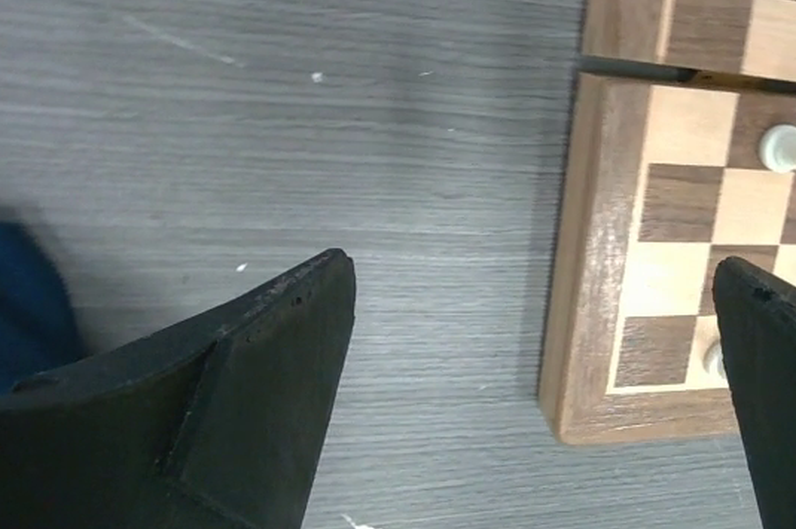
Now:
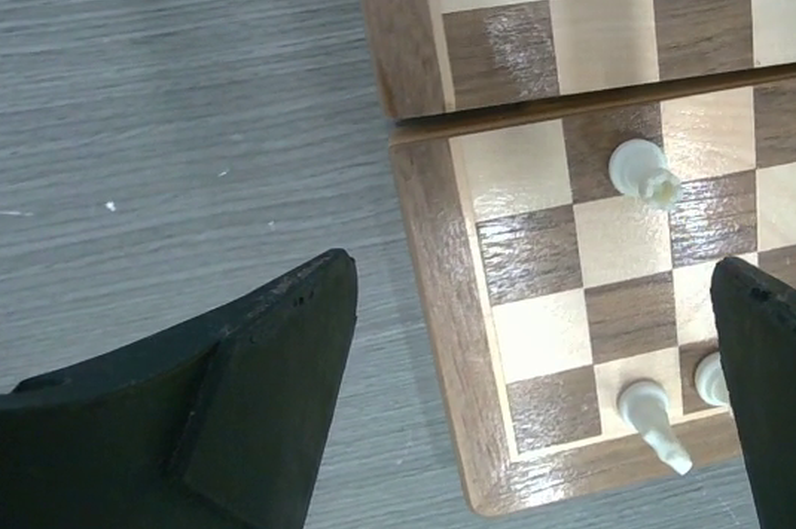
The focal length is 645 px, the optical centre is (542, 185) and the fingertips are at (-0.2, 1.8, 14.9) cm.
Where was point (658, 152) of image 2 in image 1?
out of view
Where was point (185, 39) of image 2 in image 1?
out of view
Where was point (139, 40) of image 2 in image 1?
out of view
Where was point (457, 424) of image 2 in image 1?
[572, 347]
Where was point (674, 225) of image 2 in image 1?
[791, 206]
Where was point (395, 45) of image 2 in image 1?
out of view
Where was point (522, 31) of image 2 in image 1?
[729, 14]
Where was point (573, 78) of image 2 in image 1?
[753, 62]
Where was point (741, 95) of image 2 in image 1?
out of view
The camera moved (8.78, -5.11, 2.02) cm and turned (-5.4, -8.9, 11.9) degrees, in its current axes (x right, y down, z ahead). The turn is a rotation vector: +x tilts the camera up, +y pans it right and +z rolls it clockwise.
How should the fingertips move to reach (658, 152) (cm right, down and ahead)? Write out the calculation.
In image 1: out of view, so can't triangulate
Estimated depth ≈ 19.5 cm
Right of the camera = (x − centre x) × depth / focal length = (658 − 542) × 19.5 / 645 = 3.5 cm
Down from the camera = (y − centre y) × depth / focal length = (152 − 185) × 19.5 / 645 = -1.0 cm
From the fingertips = (right, down, depth) − fingertips = (3.5, -1.0, 19.5) − (-0.2, 1.8, 14.9) = (3.7, -2.8, 4.6) cm
Would closing now pinch that exact spot? no
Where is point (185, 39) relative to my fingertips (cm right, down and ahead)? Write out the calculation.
In image 1: out of view, so can't triangulate
Estimated depth ≈ 19.4 cm
Right of the camera ≈ -10.9 cm
Down from the camera ≈ -4.4 cm
From the fingertips = (right, down, depth) − fingertips = (-10.9, -4.4, 19.4) − (-0.2, 1.8, 14.9) = (-10.7, -6.2, 4.5) cm
Would closing now pinch that exact spot? no
